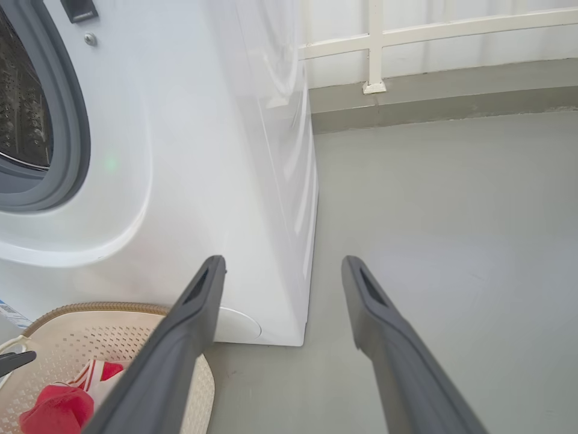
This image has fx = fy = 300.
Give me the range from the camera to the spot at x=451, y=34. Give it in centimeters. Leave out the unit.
78.1
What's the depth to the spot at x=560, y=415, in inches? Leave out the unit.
12.9
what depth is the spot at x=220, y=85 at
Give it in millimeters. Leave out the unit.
178
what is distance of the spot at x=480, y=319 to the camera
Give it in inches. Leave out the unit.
16.6
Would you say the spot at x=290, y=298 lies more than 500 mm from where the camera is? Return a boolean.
false
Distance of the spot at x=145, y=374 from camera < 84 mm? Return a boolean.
true
